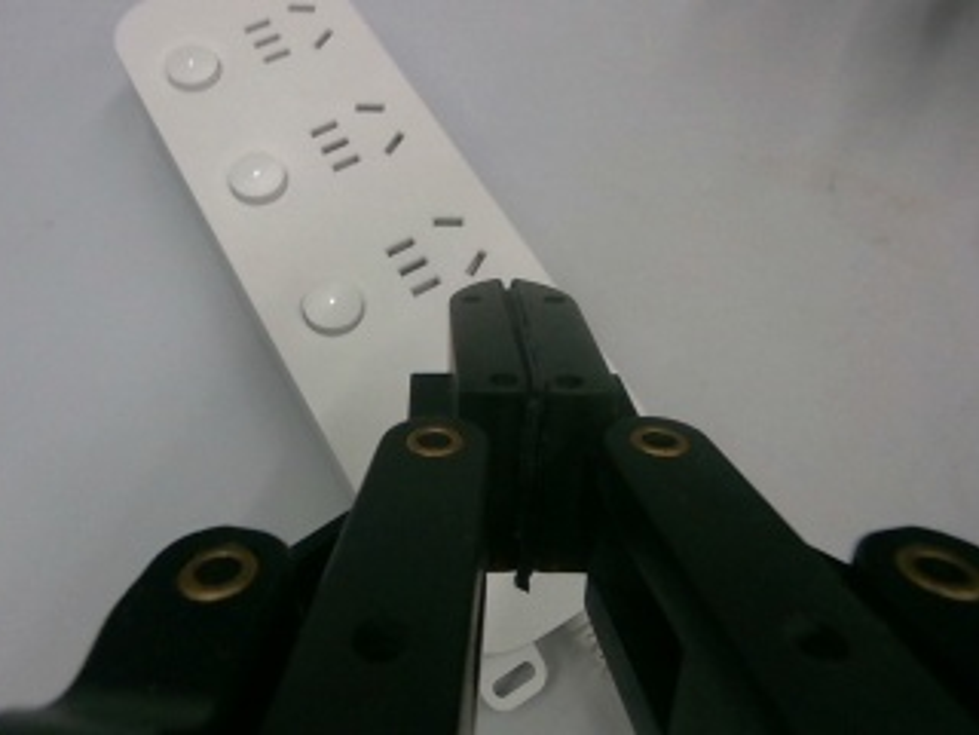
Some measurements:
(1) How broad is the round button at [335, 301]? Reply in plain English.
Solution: Width-wise, the round button at [335, 301] comes in at 1.4 cm.
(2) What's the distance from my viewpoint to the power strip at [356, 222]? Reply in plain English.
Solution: The image puts the power strip at [356, 222] at a depth of 16.9 cm.
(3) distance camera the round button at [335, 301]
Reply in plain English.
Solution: By my estimate, the round button at [335, 301] is 15.9 cm from the camera.
